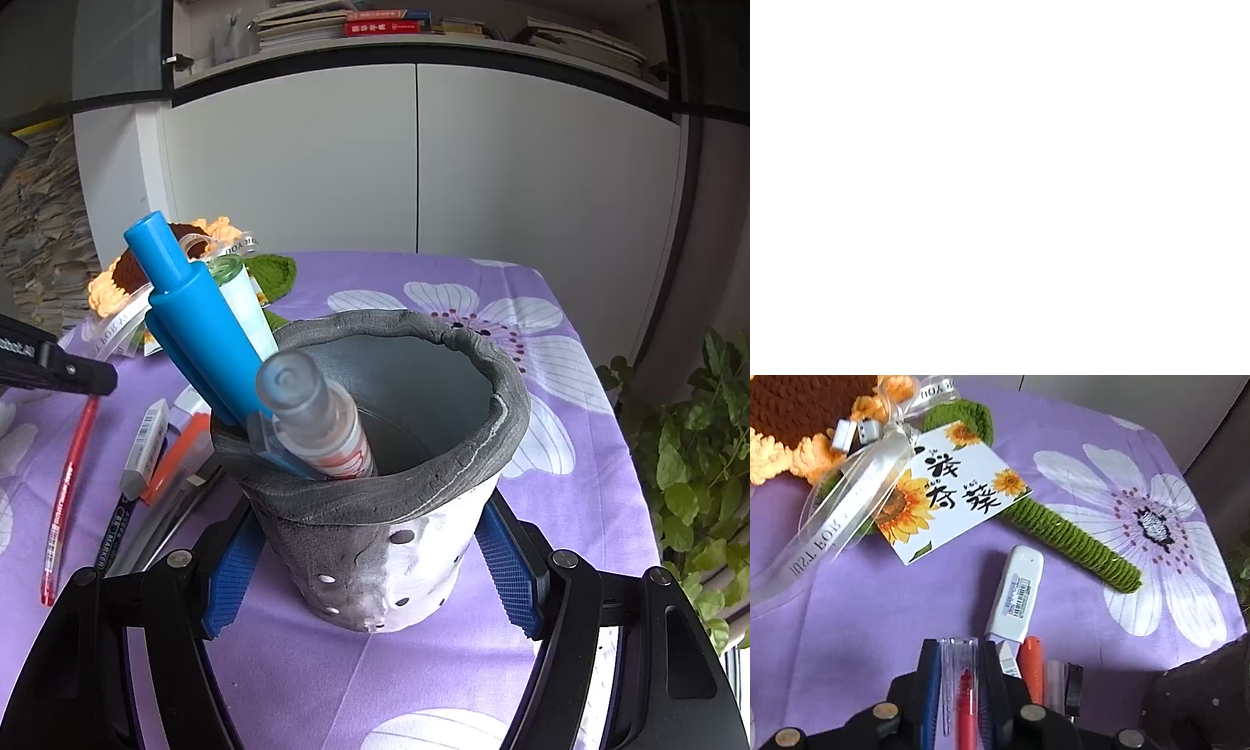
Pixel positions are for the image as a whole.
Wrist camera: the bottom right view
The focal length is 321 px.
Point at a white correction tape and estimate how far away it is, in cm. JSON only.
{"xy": [1015, 594], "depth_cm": 19.5}
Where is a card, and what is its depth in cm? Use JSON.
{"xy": [957, 495], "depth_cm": 21.3}
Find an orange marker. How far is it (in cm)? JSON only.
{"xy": [1032, 670], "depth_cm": 17.7}
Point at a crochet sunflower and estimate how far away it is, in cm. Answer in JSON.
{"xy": [805, 406], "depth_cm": 20.2}
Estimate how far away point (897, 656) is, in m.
0.180
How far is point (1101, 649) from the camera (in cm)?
20.3
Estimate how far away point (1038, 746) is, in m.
0.071
